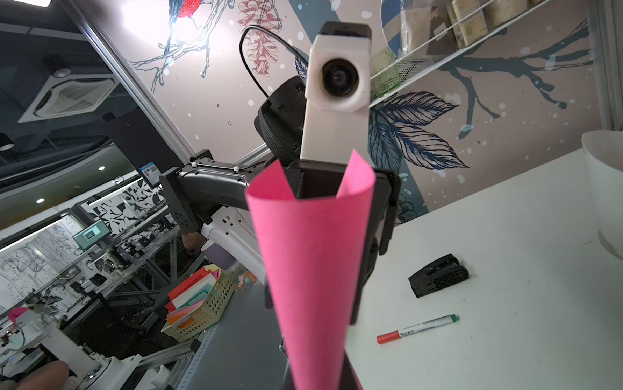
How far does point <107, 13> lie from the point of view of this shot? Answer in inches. 24.2 in.
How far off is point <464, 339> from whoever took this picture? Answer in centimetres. 36.1 cm.
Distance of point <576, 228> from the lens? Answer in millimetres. 394 mm.
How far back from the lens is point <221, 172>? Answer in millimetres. 333 mm.
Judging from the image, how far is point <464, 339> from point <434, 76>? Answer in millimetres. 533 mm.
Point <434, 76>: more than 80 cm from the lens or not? Nope.
